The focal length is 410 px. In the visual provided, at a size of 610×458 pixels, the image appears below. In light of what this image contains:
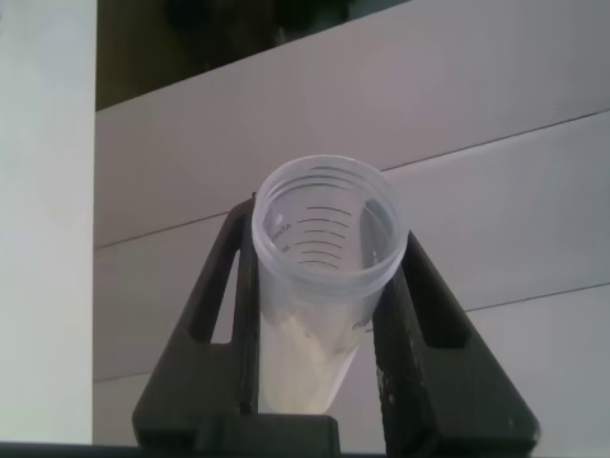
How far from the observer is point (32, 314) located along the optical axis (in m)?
0.289

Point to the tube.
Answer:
(325, 293)

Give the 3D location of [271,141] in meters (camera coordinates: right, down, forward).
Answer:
(-0.096, -0.241, 1.146)

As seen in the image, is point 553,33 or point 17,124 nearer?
point 17,124

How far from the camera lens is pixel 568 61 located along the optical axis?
41.53 inches

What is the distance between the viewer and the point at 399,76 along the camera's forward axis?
1.106 meters

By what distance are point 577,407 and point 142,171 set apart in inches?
47.75

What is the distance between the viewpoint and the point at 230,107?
1163mm

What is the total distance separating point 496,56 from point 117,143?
106.8cm

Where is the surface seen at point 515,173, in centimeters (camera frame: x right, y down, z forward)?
(51.5, -13.6, 104.7)

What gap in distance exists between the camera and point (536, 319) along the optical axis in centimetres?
93.0

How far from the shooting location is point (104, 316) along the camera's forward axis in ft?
3.749

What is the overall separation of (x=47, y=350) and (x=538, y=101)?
116.2 centimetres

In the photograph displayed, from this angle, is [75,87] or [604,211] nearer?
[75,87]

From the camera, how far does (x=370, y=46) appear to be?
3.658ft

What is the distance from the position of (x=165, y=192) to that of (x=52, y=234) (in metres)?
0.883

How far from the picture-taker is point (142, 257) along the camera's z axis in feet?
3.833

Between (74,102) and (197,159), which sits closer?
(74,102)
